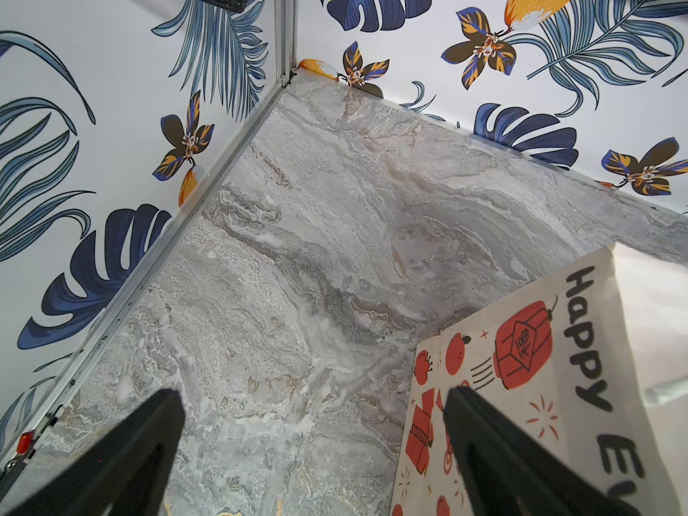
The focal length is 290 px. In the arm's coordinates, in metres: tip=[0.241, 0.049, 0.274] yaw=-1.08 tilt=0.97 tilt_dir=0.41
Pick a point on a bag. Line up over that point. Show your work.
Bag: at (600, 355)
Spot straight below the gripper: (289, 407)
Offset right in the image ~ 0.144 m
Offset up in the image ~ 0.018 m
Image right, in the arm's axes = (cos(yaw), sin(yaw)) = (cos(-1.08), sin(-1.08)) = (0.471, -0.882)
Image up, in the arm's axes = (-sin(yaw), cos(yaw)) = (0.882, 0.471)
Move = offset right * image right + offset up * image up = 0.144 * (0.471, -0.882) + 0.018 * (0.882, 0.471) = (0.084, -0.119) m
New position = tip + move = (0.241, 0.049) + (0.084, -0.119) = (0.325, -0.070) m
Length of the move = sqrt(0.084**2 + (-0.119)**2) = 0.146 m
Lined up to begin with (within 0.02 m)? 0.146 >= 0.02, so no
